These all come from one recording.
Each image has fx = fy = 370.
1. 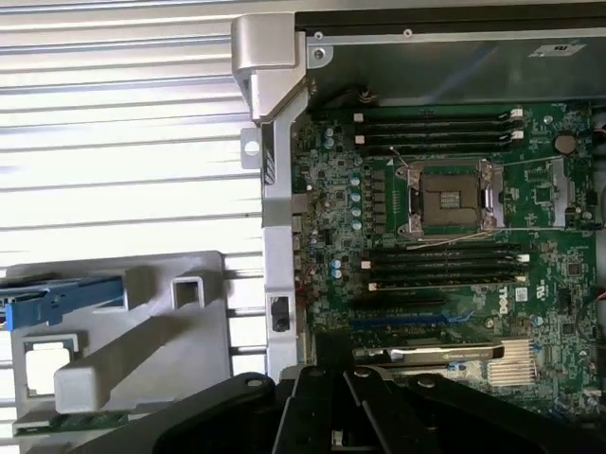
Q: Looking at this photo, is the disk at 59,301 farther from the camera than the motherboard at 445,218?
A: No.
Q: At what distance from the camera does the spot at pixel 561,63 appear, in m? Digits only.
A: 0.269
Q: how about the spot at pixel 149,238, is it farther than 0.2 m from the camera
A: Yes.
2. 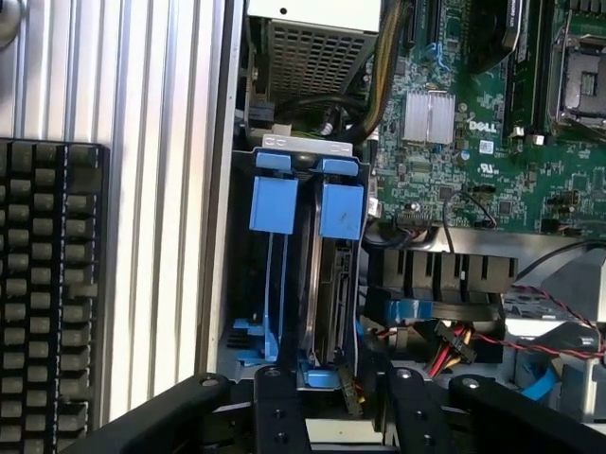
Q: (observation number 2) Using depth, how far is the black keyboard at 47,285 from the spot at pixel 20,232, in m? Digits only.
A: 0.046
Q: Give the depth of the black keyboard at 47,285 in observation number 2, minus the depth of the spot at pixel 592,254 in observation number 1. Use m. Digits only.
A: -0.071
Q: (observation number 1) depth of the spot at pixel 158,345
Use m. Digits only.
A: 0.361
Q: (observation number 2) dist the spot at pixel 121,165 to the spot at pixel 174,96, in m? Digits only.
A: 0.077
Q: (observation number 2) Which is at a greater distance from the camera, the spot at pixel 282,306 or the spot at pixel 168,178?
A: spot at pixel 168,178
